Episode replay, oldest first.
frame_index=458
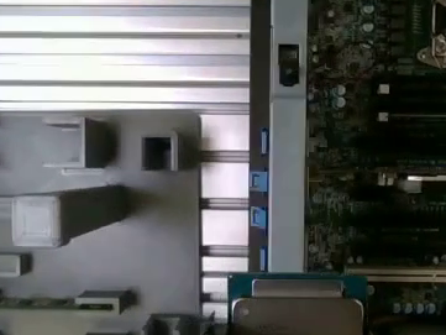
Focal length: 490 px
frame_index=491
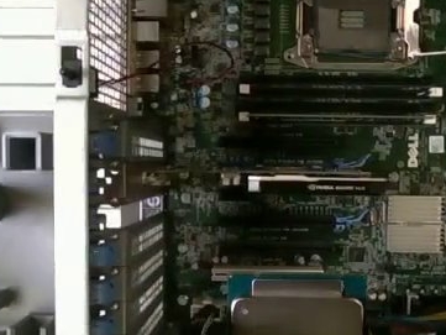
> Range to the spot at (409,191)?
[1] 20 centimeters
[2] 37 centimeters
2
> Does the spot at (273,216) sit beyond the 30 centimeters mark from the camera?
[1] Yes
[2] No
1
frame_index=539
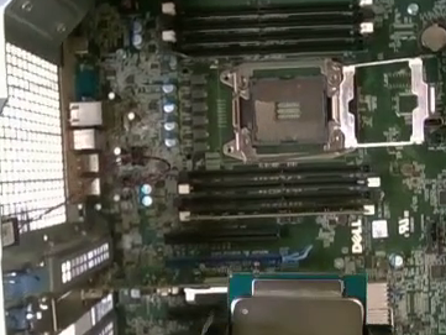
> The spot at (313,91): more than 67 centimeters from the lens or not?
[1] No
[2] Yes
1
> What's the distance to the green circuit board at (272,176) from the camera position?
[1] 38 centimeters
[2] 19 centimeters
1
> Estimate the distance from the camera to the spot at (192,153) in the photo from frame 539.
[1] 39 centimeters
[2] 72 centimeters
1
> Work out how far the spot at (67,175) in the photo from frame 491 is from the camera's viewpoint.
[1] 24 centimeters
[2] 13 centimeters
1
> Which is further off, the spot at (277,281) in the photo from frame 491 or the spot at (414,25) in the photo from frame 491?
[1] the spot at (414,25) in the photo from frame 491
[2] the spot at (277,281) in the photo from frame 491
1
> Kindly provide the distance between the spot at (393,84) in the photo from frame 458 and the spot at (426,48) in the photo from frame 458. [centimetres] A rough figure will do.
4 centimeters
